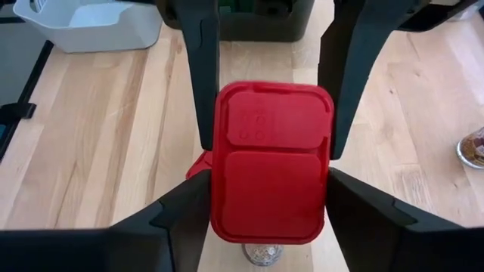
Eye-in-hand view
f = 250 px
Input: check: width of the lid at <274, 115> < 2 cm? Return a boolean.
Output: False
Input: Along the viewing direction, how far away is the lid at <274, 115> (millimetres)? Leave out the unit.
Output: 93
